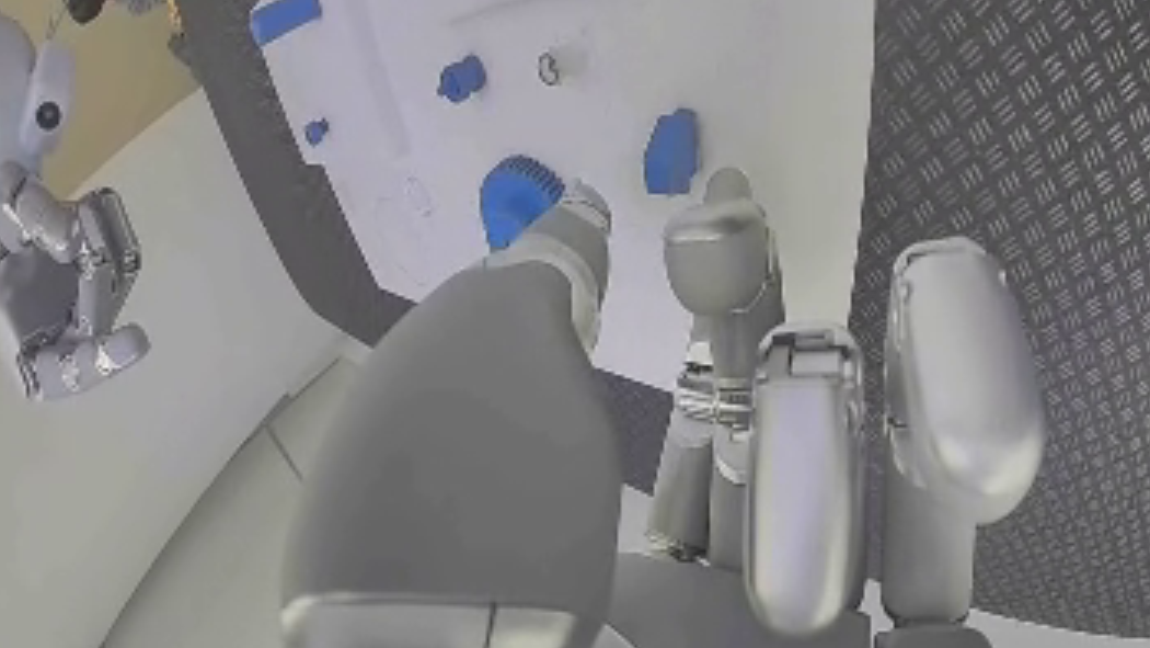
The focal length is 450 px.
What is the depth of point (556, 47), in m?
0.150
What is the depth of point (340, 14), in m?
0.184
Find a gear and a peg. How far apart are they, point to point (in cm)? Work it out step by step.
Gear: at (520, 202), depth ≈ 18.2 cm
Peg: at (678, 152), depth ≈ 13.3 cm
Gap in the image plane ≈ 6.1 cm
Depth gap = 18.2 − 13.3 = 4.9 cm
Distance = √(gap in the image plane² + depth gap²) = √(6.1² + 4.9²) = 7.8 cm
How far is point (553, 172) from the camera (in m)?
0.183
